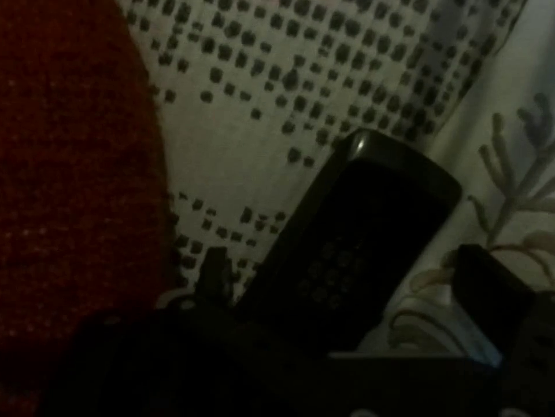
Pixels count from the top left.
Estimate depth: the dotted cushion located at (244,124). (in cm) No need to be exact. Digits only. 17
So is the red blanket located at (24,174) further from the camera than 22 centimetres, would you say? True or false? false
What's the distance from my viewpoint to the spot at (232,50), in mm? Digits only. 161
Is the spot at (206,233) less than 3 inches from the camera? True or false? false
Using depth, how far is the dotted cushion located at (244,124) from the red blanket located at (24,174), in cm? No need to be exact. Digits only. 8
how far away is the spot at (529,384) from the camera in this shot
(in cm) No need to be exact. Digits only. 8
